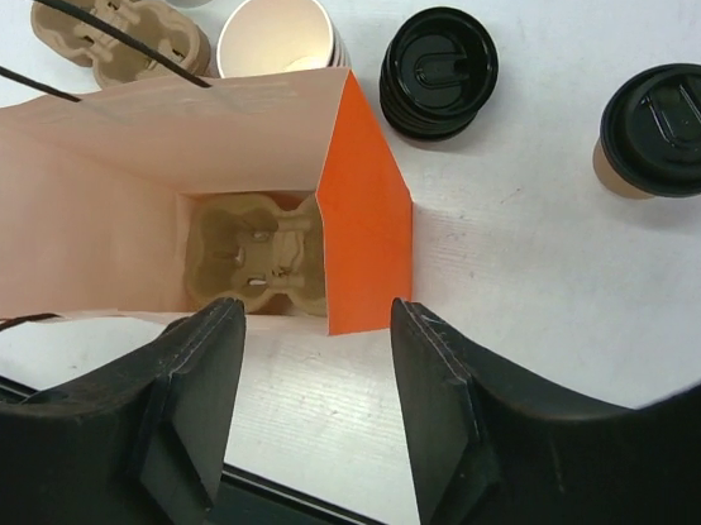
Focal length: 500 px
**What would you say the width of the black lid located at (439, 66) is? Say it as you would aloud.**
nine centimetres

**From where this photo was taken, how far away is the black lid located at (439, 66)? Say it as you would aloud.**
forty centimetres

